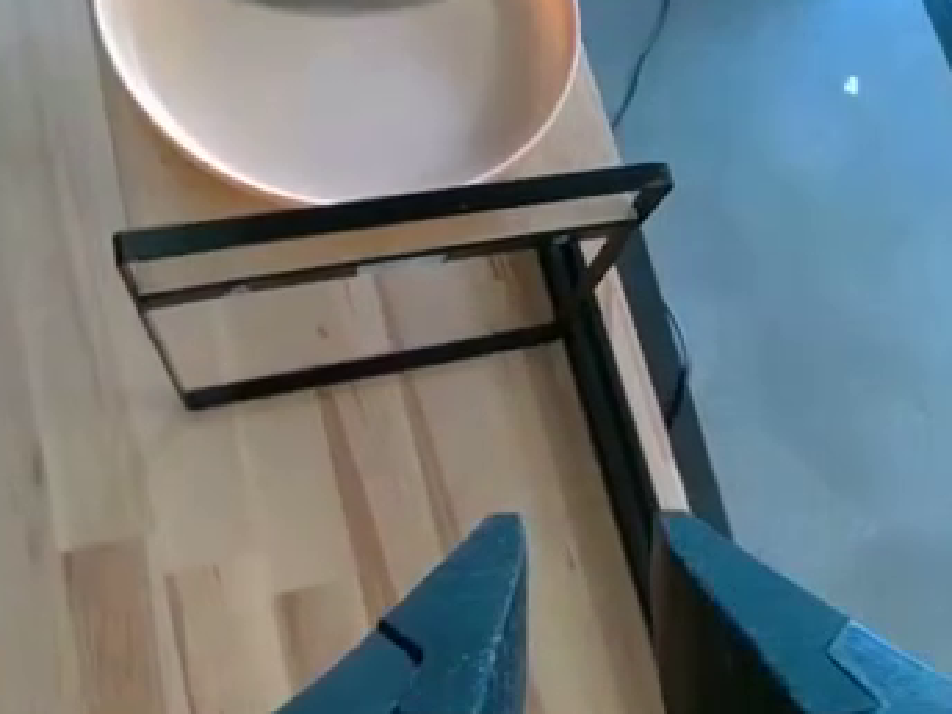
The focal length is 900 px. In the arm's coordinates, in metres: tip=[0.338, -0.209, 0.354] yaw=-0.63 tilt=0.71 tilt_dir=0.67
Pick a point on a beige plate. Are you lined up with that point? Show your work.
Beige plate: at (336, 106)
Spot straight below the gripper: (371, 657)
Error right in the picture ≈ -0.036 m
Error up in the picture ≈ 0.204 m
Picture right, in the arm's axes = (cos(yaw), sin(yaw)) = (cos(-0.63), sin(-0.63)) = (0.808, -0.589)
Picture up, in the arm's axes = (-sin(yaw), cos(yaw)) = (0.589, 0.808)
Move = error right × picture right + error up × picture up = -0.036 × (0.808, -0.589) + 0.204 × (0.589, 0.808) = (0.091, 0.186) m
New position = tip + move = (0.338, -0.209) + (0.091, 0.186) = (0.429, -0.023) m
Length of the move = √(0.091² + 0.186²) = 0.207 m
Lined up (within 0.02 m)? 0.207 ≥ 0.02, so no
